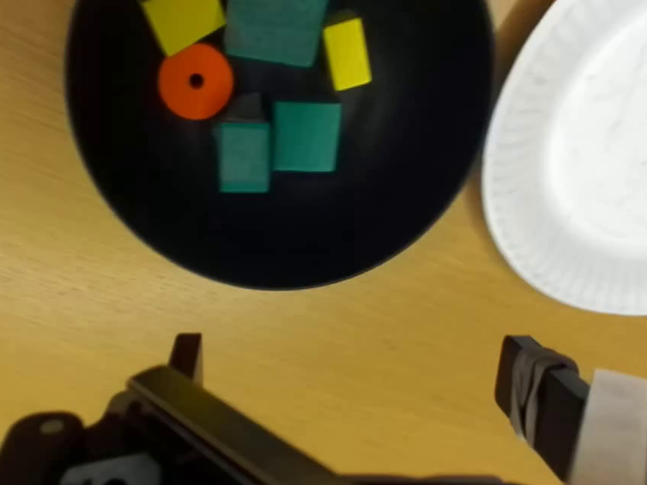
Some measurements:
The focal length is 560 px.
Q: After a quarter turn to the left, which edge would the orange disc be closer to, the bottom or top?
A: bottom
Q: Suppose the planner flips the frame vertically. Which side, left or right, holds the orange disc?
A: left
